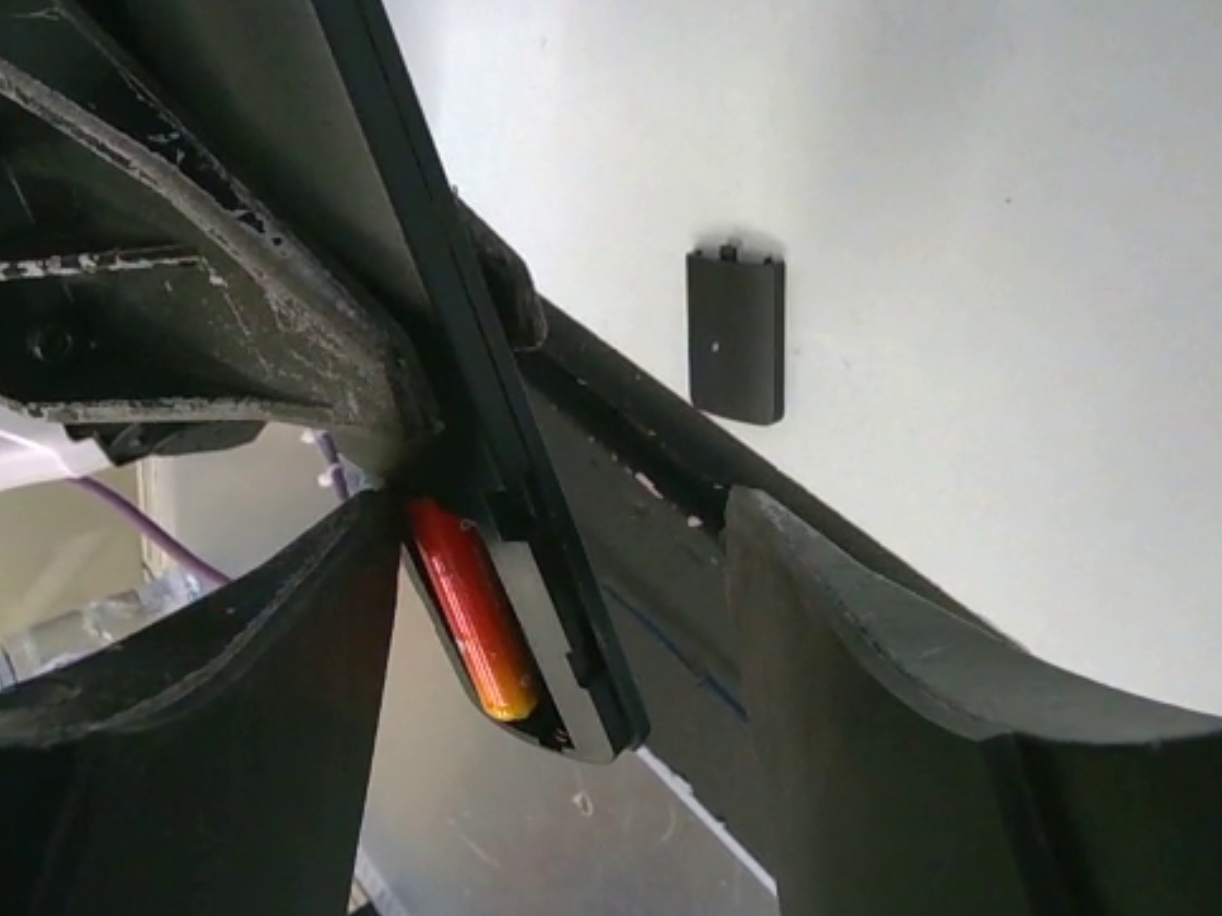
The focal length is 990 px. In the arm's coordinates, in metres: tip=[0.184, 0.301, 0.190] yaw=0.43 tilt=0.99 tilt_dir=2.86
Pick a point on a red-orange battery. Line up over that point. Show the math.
Red-orange battery: pixel (459, 565)
Where the gripper would land: (559, 507)
Gap right in the picture ≈ -0.002 m
Gap up in the picture ≈ -0.005 m
Picture right, in the arm's axes = (cos(yaw), sin(yaw)) = (cos(0.43), sin(0.43)) = (0.909, 0.417)
Picture up, in the arm's axes = (-sin(yaw), cos(yaw)) = (-0.417, 0.909)
Move = gap right * picture right + gap up * picture up = -0.002 * (0.909, 0.417) + (-0.005) * (-0.417, 0.909) = (0.000, -0.005) m
New position = tip + move = (0.184, 0.301) + (0.000, -0.005) = (0.184, 0.296) m
Distance to move = sqrt(0.000^2 + (-0.005)^2) = 0.005 m
Lined up to begin with (within 0.02 m)? 0.005 < 0.02, so yes
